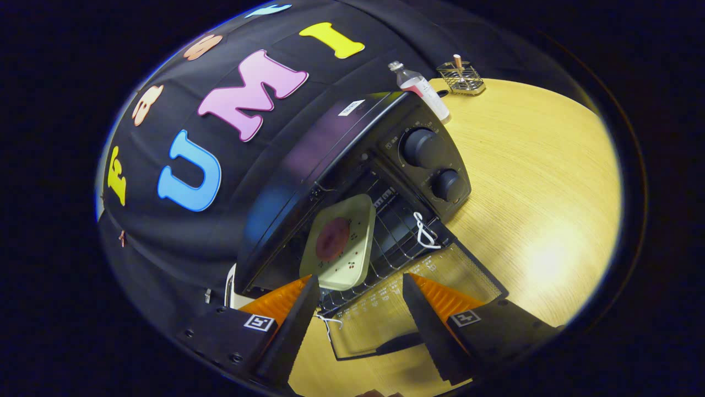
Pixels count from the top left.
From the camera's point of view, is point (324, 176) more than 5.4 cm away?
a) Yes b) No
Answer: a)
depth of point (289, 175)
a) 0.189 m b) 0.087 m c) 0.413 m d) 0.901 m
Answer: a)
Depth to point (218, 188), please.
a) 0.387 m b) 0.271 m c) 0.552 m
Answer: c)
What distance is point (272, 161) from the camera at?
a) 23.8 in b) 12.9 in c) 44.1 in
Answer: a)
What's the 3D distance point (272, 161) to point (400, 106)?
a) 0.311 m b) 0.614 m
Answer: b)
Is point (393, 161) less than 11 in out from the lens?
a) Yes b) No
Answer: a)
